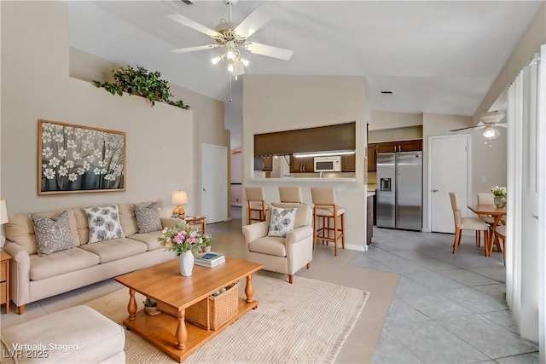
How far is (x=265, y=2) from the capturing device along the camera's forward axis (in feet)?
9.43

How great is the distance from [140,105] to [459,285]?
5279 mm

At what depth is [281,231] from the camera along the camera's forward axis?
337cm

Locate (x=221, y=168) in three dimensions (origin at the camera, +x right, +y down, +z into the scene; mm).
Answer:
(-1465, -387, 7230)

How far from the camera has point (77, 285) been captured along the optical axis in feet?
8.95

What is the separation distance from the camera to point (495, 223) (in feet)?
12.4

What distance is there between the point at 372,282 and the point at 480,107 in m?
4.22

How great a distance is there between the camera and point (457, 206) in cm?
419

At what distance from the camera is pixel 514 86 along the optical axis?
2.32 m

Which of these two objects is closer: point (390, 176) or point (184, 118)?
point (184, 118)

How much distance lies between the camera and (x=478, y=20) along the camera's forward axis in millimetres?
2459

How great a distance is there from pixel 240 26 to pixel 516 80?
2560 millimetres

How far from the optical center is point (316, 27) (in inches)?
124

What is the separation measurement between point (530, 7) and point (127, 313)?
4.48 meters

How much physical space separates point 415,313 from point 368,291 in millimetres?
521

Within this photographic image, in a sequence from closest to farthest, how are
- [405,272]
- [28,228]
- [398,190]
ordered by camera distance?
[28,228] < [405,272] < [398,190]

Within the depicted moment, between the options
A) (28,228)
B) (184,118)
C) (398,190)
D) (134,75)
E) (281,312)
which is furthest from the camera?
(398,190)

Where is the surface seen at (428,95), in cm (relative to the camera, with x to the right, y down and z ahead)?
(286, -160, 468)

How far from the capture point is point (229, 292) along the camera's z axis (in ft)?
7.09

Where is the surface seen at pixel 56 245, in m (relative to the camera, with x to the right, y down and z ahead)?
(-2.40, 0.71, 2.83)

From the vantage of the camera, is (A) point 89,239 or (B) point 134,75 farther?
(B) point 134,75

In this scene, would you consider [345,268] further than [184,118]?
No

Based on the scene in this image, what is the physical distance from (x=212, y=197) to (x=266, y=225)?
3.70 meters
